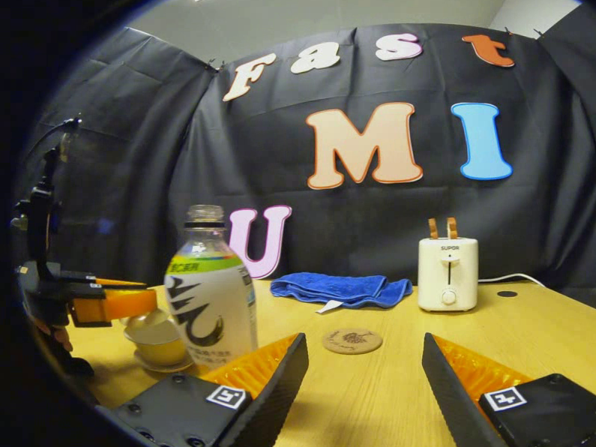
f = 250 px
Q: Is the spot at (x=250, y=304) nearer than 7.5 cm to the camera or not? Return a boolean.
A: false
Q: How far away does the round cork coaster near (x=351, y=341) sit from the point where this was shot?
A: 33.2 cm
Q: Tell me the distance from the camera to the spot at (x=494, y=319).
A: 29.3 cm
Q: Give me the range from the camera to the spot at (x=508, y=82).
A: 44.4 cm
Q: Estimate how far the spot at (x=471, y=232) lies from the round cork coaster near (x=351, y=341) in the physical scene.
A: 50.0 cm
